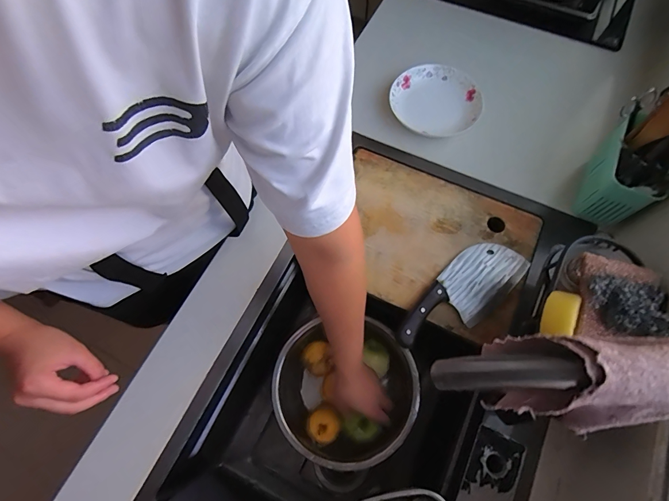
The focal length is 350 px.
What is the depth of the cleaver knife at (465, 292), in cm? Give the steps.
Edges: (407, 348), (507, 247)
Physical span parallel to the image plane ≈ 22.1 cm
Span in the image = √((507 − 407)² + (348 − 247)²) = 142 px
Distance = focal length × physical span ÷ span in the image = 350 × 22.1 ÷ 142 = 54.5 cm
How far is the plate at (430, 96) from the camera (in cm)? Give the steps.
Edges: (388, 100), (482, 100)
Physical span parallel to the image plane ≈ 18.2 cm
Span in the image = 482 − 388 = 94 px
Distance = focal length × physical span ÷ span in the image = 350 × 18.2 ÷ 94 = 67.8 cm
